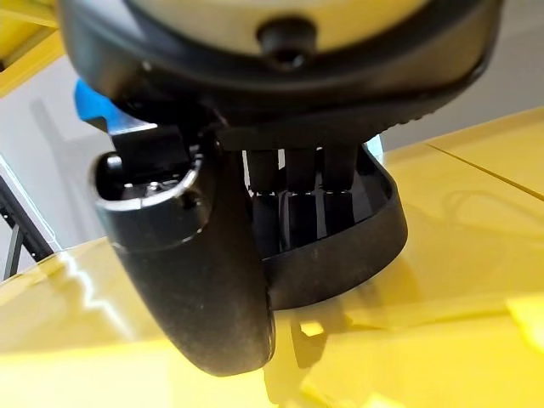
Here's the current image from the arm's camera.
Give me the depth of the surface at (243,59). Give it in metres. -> 0.045 metres
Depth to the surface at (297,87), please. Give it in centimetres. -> 4.7 centimetres
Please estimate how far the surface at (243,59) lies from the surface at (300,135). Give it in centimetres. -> 2.2 centimetres
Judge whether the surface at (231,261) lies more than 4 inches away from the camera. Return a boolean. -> false
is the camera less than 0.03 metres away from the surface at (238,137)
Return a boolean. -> false
